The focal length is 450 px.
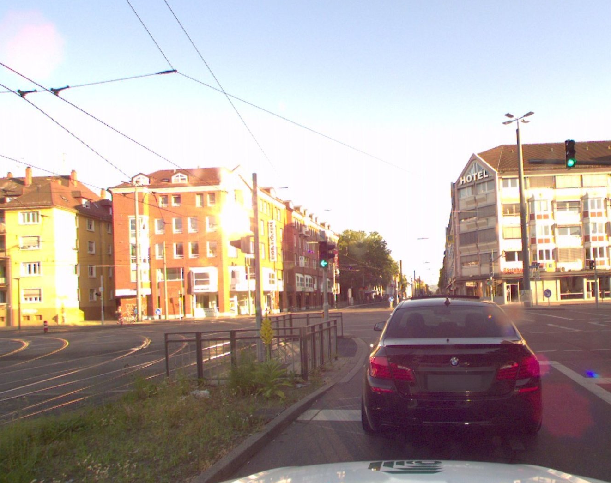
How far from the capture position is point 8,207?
65814 millimetres

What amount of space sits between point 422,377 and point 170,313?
61.3 metres

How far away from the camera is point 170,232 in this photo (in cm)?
6316

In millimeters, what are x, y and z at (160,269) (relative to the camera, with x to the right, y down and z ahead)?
(-18036, 3853, 63203)

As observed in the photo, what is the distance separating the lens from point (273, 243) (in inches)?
2634

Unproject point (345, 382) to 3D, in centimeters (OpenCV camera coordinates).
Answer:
(68, 233, 733)

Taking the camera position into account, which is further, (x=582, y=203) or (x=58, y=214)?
(x=58, y=214)

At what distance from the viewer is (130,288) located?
6221 cm

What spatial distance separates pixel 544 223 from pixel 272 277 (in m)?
37.7

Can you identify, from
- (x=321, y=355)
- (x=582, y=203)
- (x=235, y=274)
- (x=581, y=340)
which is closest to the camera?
(x=321, y=355)

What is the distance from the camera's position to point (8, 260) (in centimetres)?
6552

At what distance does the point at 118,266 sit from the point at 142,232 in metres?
5.14

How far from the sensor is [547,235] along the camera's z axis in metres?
51.1

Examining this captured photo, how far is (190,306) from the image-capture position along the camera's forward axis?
6161 cm

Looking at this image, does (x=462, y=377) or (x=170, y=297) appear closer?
(x=462, y=377)

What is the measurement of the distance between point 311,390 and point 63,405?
152 inches

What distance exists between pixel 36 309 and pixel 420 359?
228 ft

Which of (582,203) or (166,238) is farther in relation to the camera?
(166,238)

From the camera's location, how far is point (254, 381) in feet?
23.6

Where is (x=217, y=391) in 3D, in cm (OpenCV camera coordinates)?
(-135, 239, 743)

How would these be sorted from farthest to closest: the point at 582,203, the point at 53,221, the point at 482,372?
the point at 53,221 > the point at 582,203 > the point at 482,372

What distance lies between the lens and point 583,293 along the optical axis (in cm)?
4985

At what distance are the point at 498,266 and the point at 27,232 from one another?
195 ft
